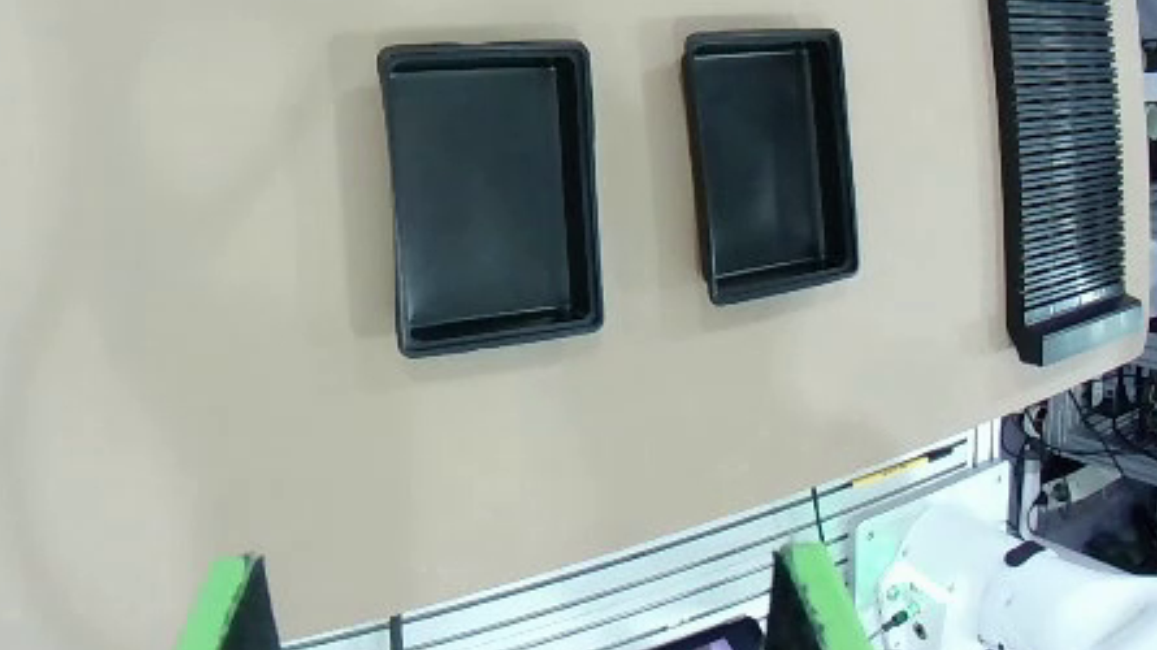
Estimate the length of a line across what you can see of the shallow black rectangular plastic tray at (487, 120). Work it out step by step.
True size ≈ 18.8 cm
Edges: (483, 46), (500, 344)
Apparent size = √((500 - 483)² + (344 - 46)²) = 298 px
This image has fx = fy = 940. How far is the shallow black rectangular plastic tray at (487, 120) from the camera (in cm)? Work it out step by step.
Depth = focal length × true size / apparent size = 940 × 18.8 / 298 = 59.3 cm
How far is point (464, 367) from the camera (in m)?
0.618
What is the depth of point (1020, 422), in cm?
205.6
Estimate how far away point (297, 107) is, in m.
0.558
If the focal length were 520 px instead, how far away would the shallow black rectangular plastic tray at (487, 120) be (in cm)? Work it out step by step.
Depth = focal length × true size / apparent size = 520 × 18.8 / 298 = 32.8 cm
